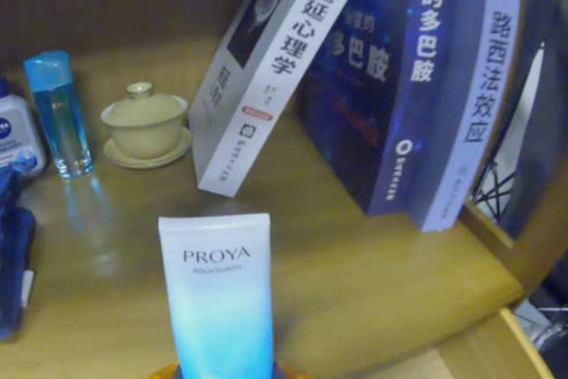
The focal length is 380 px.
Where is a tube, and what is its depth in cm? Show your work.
Pixel: (215, 246)
Opposite edges: (178, 351), (272, 347)
Apparent span = sqrt((272 - 178)^2 + (351 - 347)^2) = 94 px
Real span: about 3.3 cm
Distance from the camera = focal length * real span / apparent span = 380 * 3.3 / 94 = 13.3 cm
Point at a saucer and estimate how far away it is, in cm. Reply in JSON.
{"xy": [116, 157], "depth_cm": 33.8}
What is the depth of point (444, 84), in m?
0.208
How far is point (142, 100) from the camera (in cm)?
32.0
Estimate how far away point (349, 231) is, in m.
0.280
